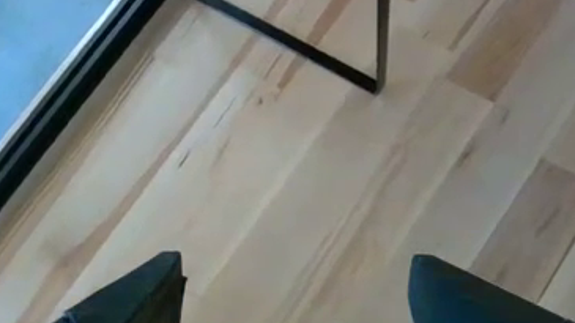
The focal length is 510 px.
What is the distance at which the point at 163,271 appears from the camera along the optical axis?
91mm

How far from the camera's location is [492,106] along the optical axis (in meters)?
0.36

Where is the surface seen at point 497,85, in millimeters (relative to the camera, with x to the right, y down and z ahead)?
(146, -52, 367)

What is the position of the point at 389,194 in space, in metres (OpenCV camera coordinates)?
(0.069, 0.023, 0.351)

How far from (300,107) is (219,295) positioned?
0.487 ft

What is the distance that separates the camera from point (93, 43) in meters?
0.42

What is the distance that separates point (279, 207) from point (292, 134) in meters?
0.06

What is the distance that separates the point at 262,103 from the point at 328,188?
8.5cm

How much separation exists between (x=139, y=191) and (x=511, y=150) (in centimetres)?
26.5

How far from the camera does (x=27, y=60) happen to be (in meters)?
1.51

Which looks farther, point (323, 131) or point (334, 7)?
point (334, 7)

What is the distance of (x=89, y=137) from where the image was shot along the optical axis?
1.327ft

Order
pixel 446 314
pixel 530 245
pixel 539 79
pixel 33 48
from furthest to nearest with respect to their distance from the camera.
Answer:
pixel 33 48, pixel 539 79, pixel 530 245, pixel 446 314

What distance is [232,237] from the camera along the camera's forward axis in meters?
0.36

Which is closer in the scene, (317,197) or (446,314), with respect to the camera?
(446,314)

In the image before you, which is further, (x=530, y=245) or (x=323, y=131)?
(x=323, y=131)

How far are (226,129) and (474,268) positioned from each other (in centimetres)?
19.9

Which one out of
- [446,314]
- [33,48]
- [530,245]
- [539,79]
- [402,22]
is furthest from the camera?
[33,48]

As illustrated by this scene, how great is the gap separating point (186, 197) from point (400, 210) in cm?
15.3

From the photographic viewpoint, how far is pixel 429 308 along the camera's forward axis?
9.7 centimetres

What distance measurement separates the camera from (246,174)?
1.223ft

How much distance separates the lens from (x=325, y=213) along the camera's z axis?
1.160ft

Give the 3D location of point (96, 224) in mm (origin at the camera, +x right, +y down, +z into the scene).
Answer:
(-144, 48, 376)
